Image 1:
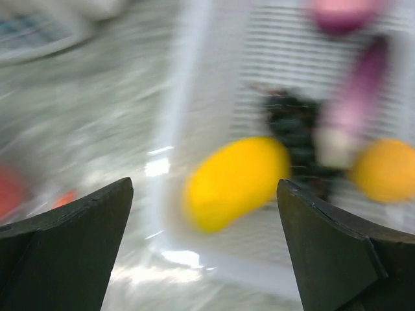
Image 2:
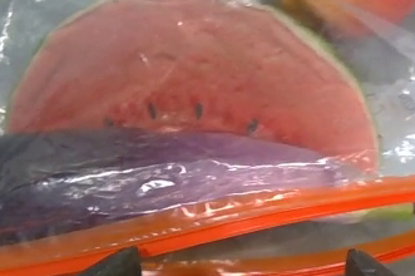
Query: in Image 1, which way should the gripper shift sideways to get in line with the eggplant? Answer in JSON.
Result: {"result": "right"}
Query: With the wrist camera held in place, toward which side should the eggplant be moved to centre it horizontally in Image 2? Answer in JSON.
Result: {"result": "right"}
